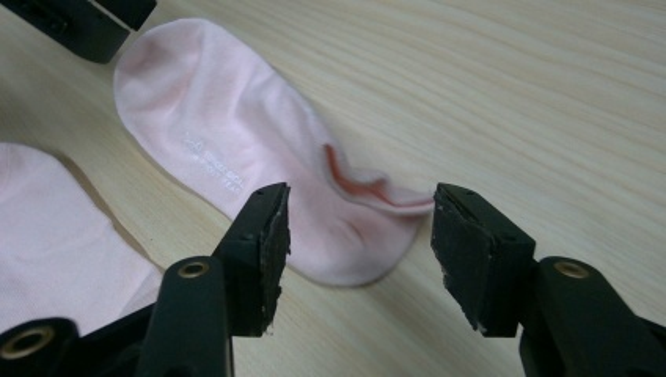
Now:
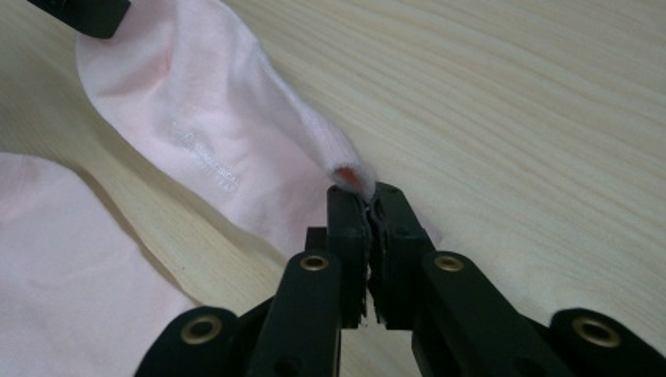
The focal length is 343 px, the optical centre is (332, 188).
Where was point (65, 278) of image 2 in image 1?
[45, 253]
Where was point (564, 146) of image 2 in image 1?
[513, 110]
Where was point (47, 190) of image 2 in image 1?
[31, 175]
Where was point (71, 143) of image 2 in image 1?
[55, 133]
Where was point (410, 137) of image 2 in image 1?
[364, 109]
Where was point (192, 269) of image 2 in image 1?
[158, 239]
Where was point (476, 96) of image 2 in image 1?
[429, 68]
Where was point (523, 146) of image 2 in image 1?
[473, 112]
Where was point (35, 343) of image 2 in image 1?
[18, 310]
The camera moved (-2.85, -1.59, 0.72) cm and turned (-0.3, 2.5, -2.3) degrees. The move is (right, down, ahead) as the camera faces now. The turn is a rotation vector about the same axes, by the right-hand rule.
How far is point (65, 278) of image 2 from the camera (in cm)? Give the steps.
Match in image 1: (45, 253)
Lens distortion: small
Without the rotation = (45, 253) rotated by (0.3, -2.5, 2.3) degrees = (16, 241)
Shift in x = 16 − 65 = -49 px
Pixels from centre = 16 − 332 = -316 px
Depth = (focal length × move right − pixels from centre × move ahead) ÷ shift = (343 × (-2.85) − (-316) × 0.72) ÷ (-49) = (-977.55 − (-227.52)) ÷ (-49) = -750.03 ÷ (-49) = 15.3 cm
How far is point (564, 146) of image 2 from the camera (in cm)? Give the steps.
Match in image 1: (513, 110)
Lens distortion: small
Without the rotation = (513, 110) rotated by (0.3, -2.5, 2.3) degrees = (497, 117)
Shift in x = 497 − 564 = -67 px
Pixels from centre = 497 − 332 = 165 px
Depth = (focal length × move right − pixels from centre × move ahead) ÷ shift = (343 × (-2.85) − 165 × 0.72) ÷ (-67) = (-977.55 − 118.8) ÷ (-67) = -1096.35 ÷ (-67) = 16.4 cm
